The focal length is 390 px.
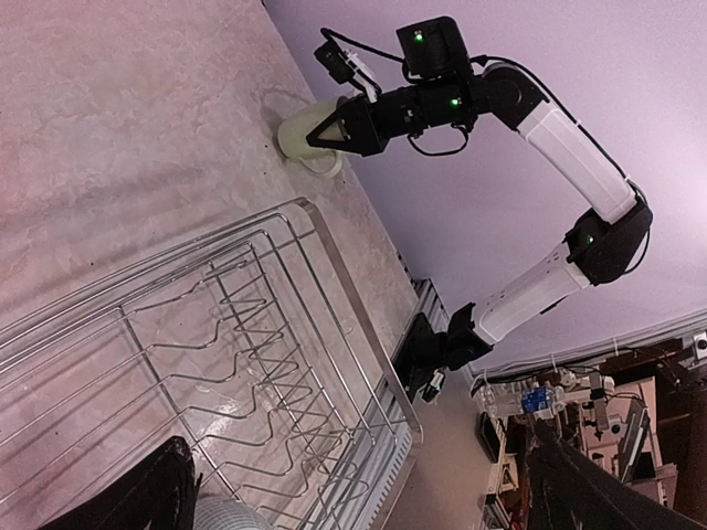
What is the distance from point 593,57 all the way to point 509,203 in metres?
0.323

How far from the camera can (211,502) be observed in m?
0.262

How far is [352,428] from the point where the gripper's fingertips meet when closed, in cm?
42.7

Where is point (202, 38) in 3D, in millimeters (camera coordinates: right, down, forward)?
(-217, -326, 464)

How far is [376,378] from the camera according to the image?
1.901 ft

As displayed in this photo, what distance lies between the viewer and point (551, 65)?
557 mm

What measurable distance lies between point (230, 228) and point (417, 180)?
1.447 feet

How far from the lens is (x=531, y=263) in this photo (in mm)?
739

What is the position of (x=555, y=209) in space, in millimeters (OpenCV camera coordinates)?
(380, -107, 670)

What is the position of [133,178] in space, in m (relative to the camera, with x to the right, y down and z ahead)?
(-0.216, -0.086, 0.334)

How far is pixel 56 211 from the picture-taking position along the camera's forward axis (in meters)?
0.260

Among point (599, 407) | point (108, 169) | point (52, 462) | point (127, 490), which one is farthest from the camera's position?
point (599, 407)

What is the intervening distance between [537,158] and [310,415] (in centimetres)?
57.4

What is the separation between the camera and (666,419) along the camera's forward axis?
3.473m

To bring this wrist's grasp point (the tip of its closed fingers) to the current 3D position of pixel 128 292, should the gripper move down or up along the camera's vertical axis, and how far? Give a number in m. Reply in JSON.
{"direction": "up", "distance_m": 0.028}

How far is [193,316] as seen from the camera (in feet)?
1.161

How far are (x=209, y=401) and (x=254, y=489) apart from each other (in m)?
0.105

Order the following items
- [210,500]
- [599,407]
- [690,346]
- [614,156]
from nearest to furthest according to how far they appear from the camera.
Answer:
[210,500] < [614,156] < [690,346] < [599,407]

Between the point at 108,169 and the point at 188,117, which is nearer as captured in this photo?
the point at 108,169

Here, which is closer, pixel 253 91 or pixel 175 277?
pixel 175 277

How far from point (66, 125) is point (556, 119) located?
0.507m

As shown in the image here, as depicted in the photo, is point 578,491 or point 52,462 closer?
point 578,491

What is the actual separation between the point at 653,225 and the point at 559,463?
753 mm

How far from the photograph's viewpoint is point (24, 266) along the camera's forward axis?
0.227 m

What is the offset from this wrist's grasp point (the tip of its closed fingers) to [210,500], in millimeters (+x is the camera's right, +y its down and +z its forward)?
(-120, 142, 172)

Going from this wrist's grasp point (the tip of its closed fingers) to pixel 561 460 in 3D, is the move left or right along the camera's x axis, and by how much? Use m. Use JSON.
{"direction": "right", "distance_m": 0.047}

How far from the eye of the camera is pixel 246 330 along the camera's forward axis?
1.323 ft
